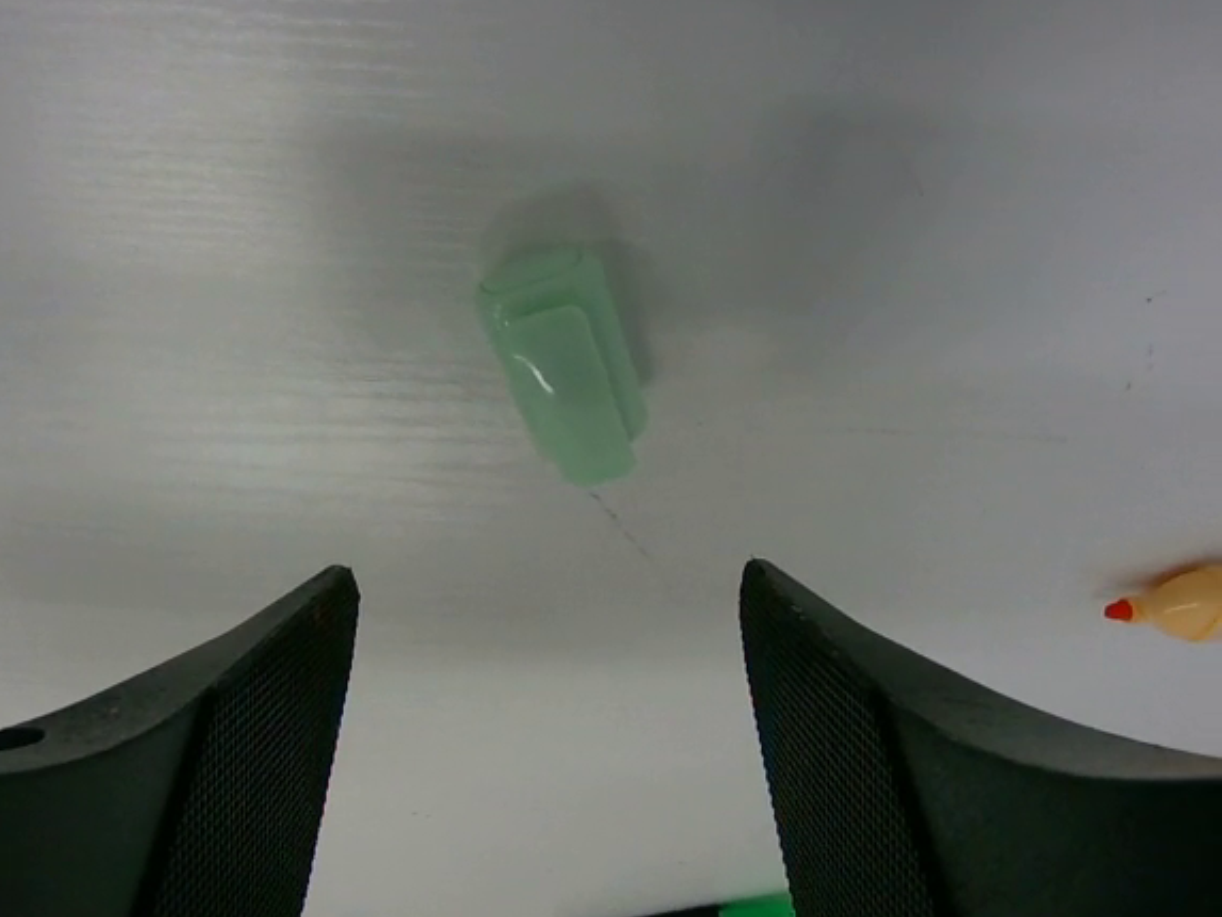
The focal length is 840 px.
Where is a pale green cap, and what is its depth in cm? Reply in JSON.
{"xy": [561, 363], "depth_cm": 15.1}
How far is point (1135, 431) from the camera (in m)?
0.189
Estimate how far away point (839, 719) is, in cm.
9.7
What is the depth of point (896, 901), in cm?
8.1
